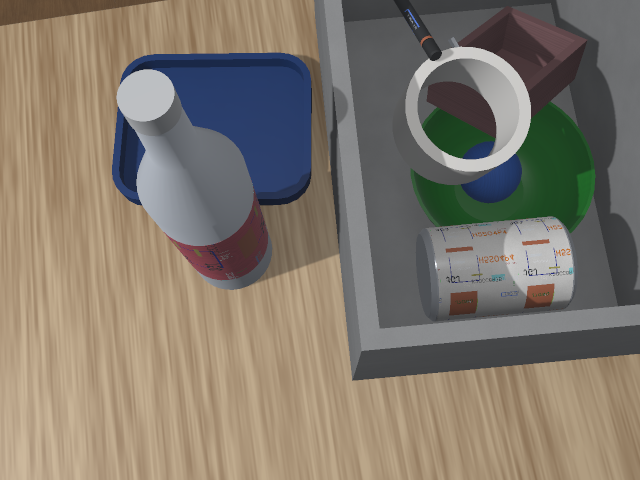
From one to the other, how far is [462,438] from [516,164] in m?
0.246

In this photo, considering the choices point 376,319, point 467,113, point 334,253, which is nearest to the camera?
point 376,319

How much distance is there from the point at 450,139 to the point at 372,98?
0.093 m

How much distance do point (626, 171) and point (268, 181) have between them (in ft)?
1.057

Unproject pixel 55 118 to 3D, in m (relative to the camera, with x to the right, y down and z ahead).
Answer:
(-0.269, -0.124, 0.674)

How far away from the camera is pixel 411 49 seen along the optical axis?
2.244ft

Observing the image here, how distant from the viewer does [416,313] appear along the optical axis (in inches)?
23.86

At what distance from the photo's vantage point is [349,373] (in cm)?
59.5

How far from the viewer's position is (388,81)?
674 mm

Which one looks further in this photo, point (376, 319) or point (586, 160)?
point (586, 160)

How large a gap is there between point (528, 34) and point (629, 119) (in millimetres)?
125

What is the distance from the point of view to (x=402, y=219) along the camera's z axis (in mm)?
632

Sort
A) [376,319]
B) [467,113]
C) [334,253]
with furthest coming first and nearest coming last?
1. [334,253]
2. [467,113]
3. [376,319]

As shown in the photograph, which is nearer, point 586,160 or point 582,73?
point 586,160

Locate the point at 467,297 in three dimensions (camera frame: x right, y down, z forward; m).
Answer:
(0.110, 0.043, 0.492)

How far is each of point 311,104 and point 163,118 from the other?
0.338 metres

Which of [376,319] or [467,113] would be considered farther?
[467,113]

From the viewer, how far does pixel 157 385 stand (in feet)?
1.955

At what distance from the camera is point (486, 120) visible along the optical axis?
22.00 inches

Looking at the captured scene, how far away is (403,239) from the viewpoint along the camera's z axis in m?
0.626

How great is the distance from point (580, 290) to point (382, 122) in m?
0.247

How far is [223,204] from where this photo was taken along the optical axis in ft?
1.426

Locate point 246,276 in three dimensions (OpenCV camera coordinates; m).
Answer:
(-0.065, 0.032, 0.589)
